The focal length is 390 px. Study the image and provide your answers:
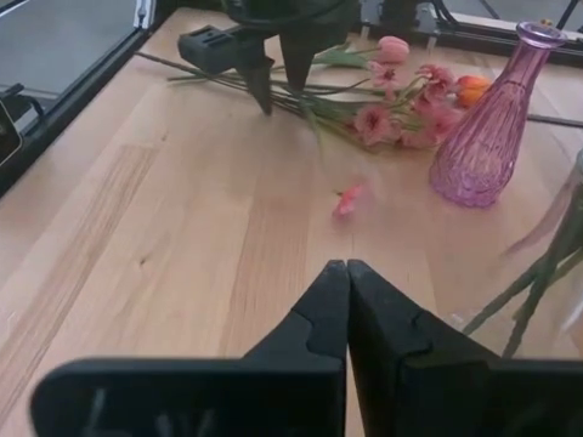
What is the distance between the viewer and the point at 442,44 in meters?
0.600

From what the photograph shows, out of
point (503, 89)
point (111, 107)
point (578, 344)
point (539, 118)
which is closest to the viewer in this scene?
point (578, 344)

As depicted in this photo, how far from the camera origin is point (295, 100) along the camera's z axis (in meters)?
0.433

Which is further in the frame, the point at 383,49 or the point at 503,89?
the point at 383,49

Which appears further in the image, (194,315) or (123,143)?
(123,143)

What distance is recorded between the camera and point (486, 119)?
30.6 cm

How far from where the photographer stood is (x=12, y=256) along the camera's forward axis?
26.8 centimetres

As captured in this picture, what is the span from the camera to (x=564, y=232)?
17.1 cm

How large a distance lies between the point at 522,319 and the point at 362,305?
17.6cm

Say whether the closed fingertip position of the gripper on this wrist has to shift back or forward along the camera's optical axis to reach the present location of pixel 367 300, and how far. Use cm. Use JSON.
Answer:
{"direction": "back", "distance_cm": 2.9}

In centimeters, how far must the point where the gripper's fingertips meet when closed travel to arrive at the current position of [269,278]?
16.9

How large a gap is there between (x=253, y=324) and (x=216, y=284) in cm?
3.8

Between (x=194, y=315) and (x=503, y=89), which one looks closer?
(x=194, y=315)

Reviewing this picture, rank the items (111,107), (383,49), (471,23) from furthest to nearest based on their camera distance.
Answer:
(471,23) > (383,49) > (111,107)

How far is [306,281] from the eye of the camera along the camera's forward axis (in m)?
0.275

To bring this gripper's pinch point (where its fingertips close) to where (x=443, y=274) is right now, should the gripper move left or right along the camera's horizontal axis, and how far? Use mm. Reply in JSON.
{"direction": "right", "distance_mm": 97}

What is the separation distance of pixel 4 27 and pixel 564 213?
283.3 cm

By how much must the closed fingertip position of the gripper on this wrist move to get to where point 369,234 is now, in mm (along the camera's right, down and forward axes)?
(46, -5, 202)

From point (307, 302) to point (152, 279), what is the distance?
0.210m

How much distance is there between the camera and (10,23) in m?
2.247

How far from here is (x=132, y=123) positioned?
386mm

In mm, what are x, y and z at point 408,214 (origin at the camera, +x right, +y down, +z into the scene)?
(99, -4, 331)

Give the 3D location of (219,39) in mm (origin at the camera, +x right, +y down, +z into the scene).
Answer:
(-57, -143, 318)

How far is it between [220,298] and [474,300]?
177mm

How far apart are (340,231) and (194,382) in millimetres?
279

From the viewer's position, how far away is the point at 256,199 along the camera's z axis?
12.85 inches

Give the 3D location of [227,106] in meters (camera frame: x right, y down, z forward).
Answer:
(-0.067, -0.119, 0.423)
